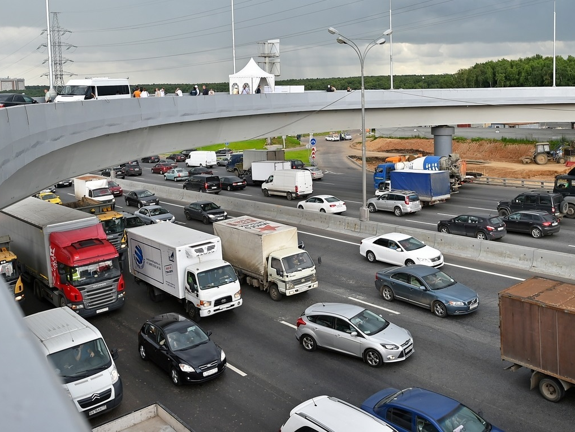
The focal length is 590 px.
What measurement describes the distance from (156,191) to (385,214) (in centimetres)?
2142

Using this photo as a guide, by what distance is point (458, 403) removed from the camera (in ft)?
38.3

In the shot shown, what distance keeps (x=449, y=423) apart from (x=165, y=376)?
303 inches

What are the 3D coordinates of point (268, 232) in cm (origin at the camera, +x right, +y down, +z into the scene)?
(-70, 62, 2157)

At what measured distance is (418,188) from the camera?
39280 millimetres

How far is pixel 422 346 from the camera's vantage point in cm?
1682

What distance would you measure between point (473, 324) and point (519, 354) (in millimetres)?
4781

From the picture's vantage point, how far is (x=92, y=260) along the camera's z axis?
65.0ft

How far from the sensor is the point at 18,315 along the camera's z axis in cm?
193

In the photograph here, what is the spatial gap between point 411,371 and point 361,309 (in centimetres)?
225

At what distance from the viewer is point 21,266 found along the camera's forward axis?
23.7m

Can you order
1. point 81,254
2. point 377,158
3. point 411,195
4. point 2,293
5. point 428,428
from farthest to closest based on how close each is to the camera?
point 377,158 > point 411,195 > point 81,254 > point 428,428 > point 2,293

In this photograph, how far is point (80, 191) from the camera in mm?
43168

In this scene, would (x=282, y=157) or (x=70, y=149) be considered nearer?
(x=70, y=149)

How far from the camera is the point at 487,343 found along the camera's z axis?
16815 mm

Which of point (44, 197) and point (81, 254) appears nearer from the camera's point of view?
point (81, 254)

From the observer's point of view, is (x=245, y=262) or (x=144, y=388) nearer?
(x=144, y=388)

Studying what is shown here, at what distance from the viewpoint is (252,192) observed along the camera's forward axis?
48.9 m

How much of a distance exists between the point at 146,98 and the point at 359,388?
14.6m

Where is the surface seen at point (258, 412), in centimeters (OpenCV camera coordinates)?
(-67, 447, 1345)

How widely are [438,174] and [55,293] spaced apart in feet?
85.7

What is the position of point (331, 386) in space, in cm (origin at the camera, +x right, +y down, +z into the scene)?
(109, 422, 1459)

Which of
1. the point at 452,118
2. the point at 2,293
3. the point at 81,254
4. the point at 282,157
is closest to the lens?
the point at 2,293
